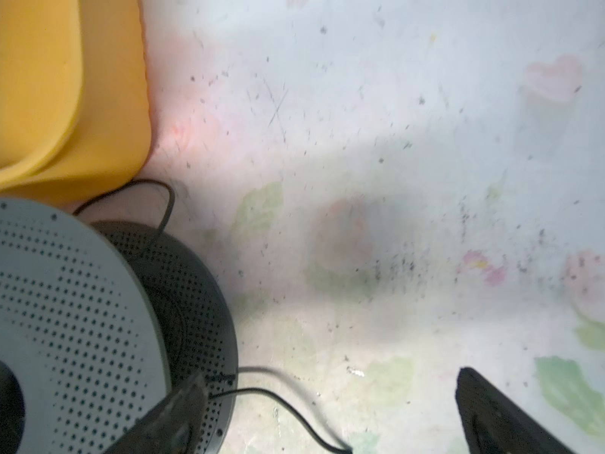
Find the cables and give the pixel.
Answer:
(284, 404)

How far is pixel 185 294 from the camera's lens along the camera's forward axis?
0.189m

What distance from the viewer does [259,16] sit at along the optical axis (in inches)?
8.35

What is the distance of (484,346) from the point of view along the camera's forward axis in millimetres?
147

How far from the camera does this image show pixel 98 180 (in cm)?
18.6

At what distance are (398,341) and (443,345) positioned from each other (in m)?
0.028

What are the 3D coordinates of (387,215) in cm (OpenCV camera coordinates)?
(5.9, -0.7, 17.1)

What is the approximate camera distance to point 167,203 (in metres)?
0.205

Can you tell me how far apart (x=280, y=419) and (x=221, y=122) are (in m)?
0.202

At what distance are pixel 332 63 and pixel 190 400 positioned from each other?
0.684ft

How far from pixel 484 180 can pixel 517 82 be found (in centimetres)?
7.0

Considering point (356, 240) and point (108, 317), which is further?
point (356, 240)

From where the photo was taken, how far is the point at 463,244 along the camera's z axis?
158 millimetres

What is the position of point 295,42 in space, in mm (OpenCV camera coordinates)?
(-3, -132, 203)

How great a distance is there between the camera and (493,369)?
14.4cm

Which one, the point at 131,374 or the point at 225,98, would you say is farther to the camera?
the point at 225,98

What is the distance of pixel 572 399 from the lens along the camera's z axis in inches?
5.25

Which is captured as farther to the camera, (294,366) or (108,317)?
(294,366)
